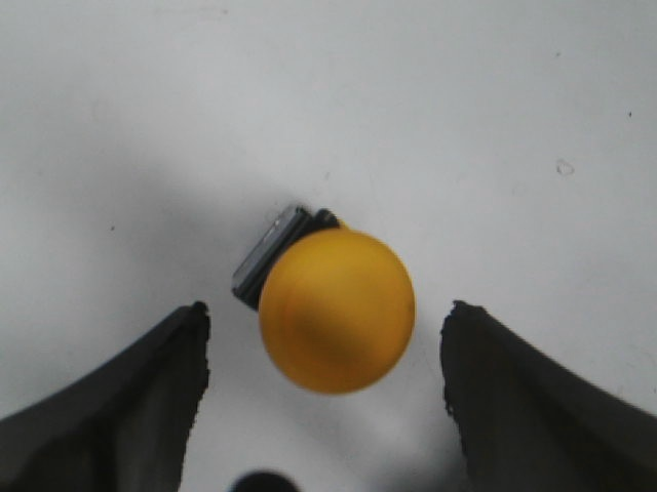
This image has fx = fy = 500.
So how much further back is point [554, 218] than point [91, 57], then? A rough figure will do. Use a full sentence.
=> Behind point [91, 57], at a greater camera distance, sits point [554, 218], by 5 cm.
camera to point [475, 89] distance pls
A rough figure will do. Use a full sentence.
=> In camera coordinates, point [475, 89] has a depth of 21 cm.
From this vantage point, how far off is point [70, 278]? A rough figure will do. Use a full sentence.
=> In camera coordinates, point [70, 278] has a depth of 17 cm.
How much is the distance from point [216, 223] to point [537, 120]? A rough figure will do. Use a full sentence.
=> A string stretched from point [216, 223] to point [537, 120] would measure 14 cm.
i need the depth for point [537, 120]
A rough figure will do. Use a full sentence.
=> As far as I can tell, point [537, 120] is 22 cm from the camera.
